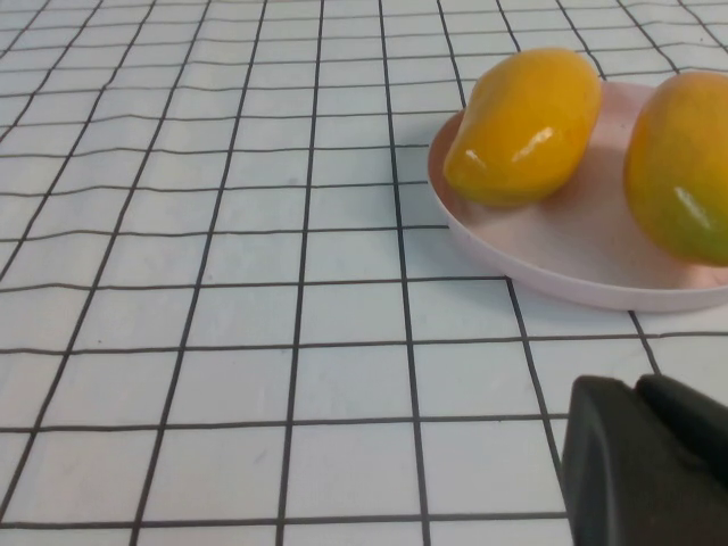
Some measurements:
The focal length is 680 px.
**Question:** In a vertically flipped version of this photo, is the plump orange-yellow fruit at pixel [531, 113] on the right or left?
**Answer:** right

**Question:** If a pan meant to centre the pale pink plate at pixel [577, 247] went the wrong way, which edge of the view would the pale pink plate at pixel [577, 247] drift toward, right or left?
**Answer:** right

